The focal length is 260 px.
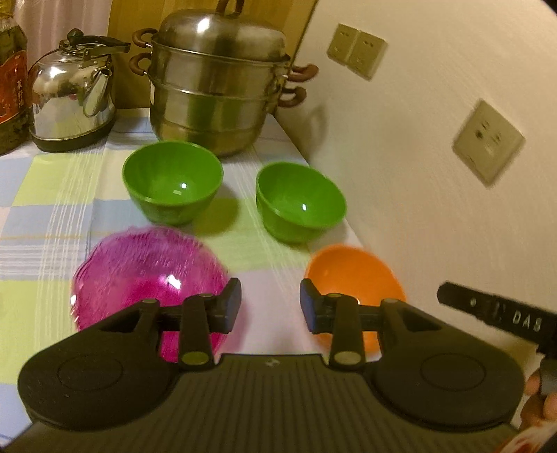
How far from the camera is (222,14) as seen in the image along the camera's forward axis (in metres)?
0.350

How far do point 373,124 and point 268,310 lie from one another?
1.242ft

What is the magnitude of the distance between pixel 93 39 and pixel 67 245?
18.47 inches

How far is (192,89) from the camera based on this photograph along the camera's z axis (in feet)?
1.314

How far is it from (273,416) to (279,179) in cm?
42.7

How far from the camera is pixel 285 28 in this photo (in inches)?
22.39

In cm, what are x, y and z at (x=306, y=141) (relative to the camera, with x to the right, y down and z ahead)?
(9.0, -20.4, 64.6)

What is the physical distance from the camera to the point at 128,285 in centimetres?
28.5

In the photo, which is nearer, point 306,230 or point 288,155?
point 306,230

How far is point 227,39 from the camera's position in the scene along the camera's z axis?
35.6cm

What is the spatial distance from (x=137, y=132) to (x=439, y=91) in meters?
0.611

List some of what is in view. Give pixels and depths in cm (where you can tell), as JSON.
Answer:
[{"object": "oil bottle", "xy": [10, 79]}, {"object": "steel steamer pot", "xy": [216, 77], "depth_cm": 38.9}, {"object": "kettle", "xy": [71, 101], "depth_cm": 36.0}, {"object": "orange bowl", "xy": [351, 275], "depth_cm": 36.3}, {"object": "wall", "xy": [434, 191], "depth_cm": 34.3}]

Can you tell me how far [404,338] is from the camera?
0.064 m

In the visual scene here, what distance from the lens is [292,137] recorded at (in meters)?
0.702

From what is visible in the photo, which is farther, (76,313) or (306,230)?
(306,230)

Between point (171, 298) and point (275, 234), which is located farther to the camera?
point (275, 234)

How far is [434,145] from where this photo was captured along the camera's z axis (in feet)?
1.091

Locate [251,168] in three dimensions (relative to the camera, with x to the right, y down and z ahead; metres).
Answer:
(-0.043, -0.112, 0.546)
